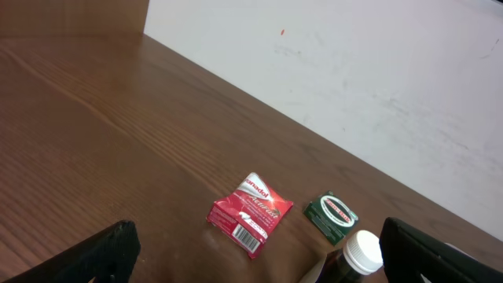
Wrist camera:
- To keep a napkin apart from the white cap located at (362,248), which side of the photo, left or right, should it be placed on? Answer in JSON.
- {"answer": "left"}
- Quick one, camera's view: which side of the bottle located at (354,262) is closer to the gripper, right or left? Answer in JSON.
- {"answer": "left"}
